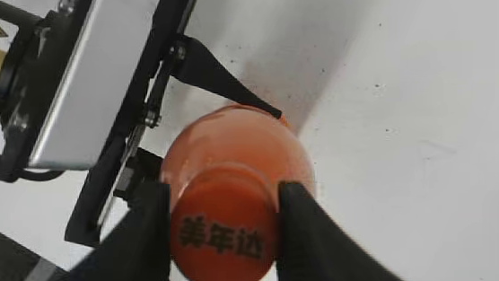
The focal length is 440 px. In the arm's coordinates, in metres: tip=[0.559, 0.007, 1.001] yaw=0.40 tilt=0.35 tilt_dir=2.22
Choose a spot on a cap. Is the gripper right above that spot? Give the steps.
Cap: at (225, 236)
Spot straight below the gripper: (225, 216)
Gap right in the image ≈ 0.001 m
Gap up in the image ≈ -0.003 m
Image right, in the arm's axes = (cos(yaw), sin(yaw)) = (cos(0.40), sin(0.40)) = (0.921, 0.389)
Image up, in the arm's axes = (-sin(yaw), cos(yaw)) = (-0.389, 0.921)
Move = gap right * image right + gap up * image up = 0.001 * (0.921, 0.389) + (-0.003) * (-0.389, 0.921) = (0.002, -0.002) m
New position = tip + move = (0.559, 0.007) + (0.002, -0.002) = (0.561, 0.005) m
Length of the move = sqrt(0.002^2 + (-0.002)^2) = 0.003 m
Lined up (within 0.02 m)? 0.003 < 0.02, so yes
